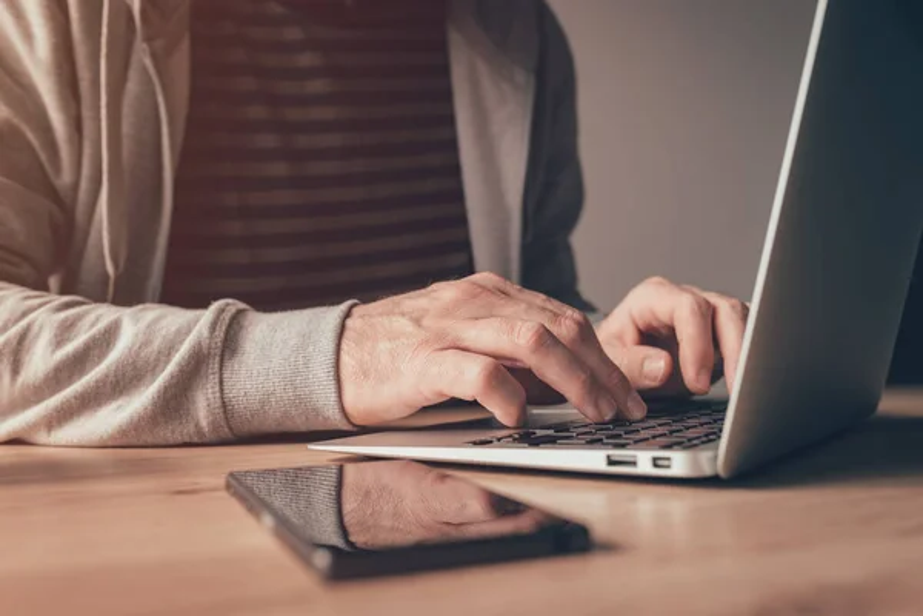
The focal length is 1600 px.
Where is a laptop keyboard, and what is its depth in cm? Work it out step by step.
Position in the image: (628, 435)
Edge pixels: (468, 444), (723, 422)
Size in pixels = sqrt((723 - 468)^2 + (444 - 422)^2) = 256 px
Physical size ≈ 11.6 cm
Distance from the camera = focal length * physical size / size in pixels = 1600 * 11.6 / 256 = 72.5 cm
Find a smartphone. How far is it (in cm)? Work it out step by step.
Position in the image: (396, 519)
Edge pixels: (229, 492), (589, 538)
Size in pixels = sqrt((589 - 229)^2 + (538 - 492)^2) = 363 px
Physical size ≈ 12.9 cm
Distance from the camera = focal length * physical size / size in pixels = 1600 * 12.9 / 363 = 56.9 cm
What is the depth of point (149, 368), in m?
0.839
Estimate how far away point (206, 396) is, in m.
0.824
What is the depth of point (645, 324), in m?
0.968
